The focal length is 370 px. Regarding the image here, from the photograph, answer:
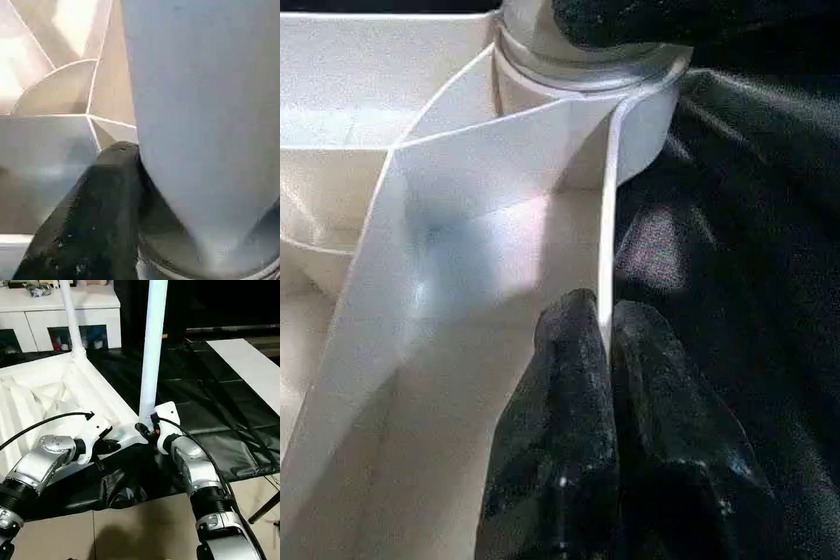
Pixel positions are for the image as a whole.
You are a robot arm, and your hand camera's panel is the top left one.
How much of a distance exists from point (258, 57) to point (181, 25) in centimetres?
1.3

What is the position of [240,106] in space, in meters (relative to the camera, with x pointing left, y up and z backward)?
(-0.018, 0.006, -0.063)

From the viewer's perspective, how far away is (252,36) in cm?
5.5

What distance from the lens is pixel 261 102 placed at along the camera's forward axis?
64mm

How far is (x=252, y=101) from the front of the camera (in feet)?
0.21

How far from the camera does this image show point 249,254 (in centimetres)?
9.5

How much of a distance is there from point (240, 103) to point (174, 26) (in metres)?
0.02

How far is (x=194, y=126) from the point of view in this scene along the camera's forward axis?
6.9 centimetres

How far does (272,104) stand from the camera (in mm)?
64

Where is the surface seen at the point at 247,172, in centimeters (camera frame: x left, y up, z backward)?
(-2.2, -0.7, -7.5)

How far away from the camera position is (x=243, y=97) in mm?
62

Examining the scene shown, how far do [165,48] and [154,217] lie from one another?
1.94 inches

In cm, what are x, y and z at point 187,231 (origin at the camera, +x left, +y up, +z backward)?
(-1.2, -2.3, -9.2)

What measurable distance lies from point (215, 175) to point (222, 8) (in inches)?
1.41

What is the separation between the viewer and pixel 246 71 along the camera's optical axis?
0.06 metres

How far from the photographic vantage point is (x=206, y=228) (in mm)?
89
